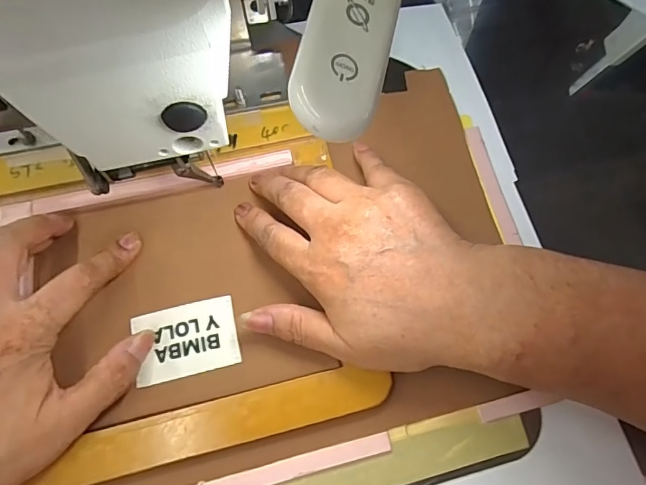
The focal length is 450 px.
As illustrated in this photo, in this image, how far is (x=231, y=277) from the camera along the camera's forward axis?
0.29 meters

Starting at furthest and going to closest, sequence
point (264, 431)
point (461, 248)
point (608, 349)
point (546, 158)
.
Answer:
1. point (546, 158)
2. point (264, 431)
3. point (461, 248)
4. point (608, 349)

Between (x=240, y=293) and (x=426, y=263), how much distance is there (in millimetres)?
120

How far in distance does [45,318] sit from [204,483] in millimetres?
118

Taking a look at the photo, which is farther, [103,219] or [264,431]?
[103,219]

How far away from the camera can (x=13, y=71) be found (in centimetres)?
16.4

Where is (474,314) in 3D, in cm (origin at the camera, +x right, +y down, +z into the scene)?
(7.1, 3.3, 20.6)

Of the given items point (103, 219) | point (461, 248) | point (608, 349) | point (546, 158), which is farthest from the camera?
point (546, 158)

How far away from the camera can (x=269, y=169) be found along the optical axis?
0.31m

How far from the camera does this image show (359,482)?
0.781 feet

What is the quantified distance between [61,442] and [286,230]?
0.15 m

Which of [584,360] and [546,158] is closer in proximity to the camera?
[584,360]

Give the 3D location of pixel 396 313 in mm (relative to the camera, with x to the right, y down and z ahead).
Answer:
(37, 35, 223)

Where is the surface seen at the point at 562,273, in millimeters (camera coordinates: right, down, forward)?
(112, 14, 206)

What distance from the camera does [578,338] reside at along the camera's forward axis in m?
0.19

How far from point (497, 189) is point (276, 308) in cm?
16.9

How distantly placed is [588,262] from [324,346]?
140 millimetres

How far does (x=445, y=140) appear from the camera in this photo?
1.062 feet

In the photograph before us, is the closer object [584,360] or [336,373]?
[584,360]

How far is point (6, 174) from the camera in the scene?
1.006 feet

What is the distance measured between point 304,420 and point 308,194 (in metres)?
0.12

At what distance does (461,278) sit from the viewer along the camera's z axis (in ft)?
0.70

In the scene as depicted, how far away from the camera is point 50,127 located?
0.19 metres
